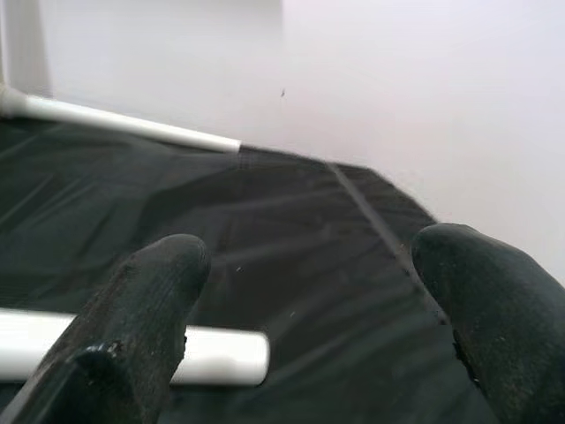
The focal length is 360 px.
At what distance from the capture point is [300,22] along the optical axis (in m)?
0.640

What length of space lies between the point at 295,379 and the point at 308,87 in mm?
576

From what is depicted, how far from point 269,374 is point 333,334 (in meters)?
0.062

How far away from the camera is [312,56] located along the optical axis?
0.659 m

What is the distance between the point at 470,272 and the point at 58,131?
2.015 feet

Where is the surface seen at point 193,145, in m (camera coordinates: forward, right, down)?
(0.608, -0.149, -0.100)

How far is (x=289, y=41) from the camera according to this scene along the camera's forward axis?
2.123 ft

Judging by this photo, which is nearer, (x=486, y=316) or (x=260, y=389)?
(x=486, y=316)

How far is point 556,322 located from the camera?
0.061 m

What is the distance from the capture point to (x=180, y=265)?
3.09 inches

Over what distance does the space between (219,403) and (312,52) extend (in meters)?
0.619

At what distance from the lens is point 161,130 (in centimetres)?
58.7

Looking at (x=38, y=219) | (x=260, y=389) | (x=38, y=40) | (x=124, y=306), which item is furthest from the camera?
(x=38, y=40)

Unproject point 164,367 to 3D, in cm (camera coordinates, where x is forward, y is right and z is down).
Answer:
(6.9, -2.3, 3.2)

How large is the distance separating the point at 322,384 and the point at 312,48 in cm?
60.0

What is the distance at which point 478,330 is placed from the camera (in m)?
0.073

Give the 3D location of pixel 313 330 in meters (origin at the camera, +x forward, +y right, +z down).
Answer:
(0.240, 0.022, 0.085)

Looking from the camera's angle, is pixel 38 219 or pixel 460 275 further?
pixel 38 219

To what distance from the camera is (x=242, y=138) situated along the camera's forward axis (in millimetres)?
696

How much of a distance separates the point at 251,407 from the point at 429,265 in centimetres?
12.8

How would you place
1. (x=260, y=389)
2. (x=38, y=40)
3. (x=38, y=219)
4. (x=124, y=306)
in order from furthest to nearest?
(x=38, y=40) → (x=38, y=219) → (x=260, y=389) → (x=124, y=306)

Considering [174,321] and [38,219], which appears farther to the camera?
[38,219]

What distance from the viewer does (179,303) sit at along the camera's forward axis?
0.075 meters
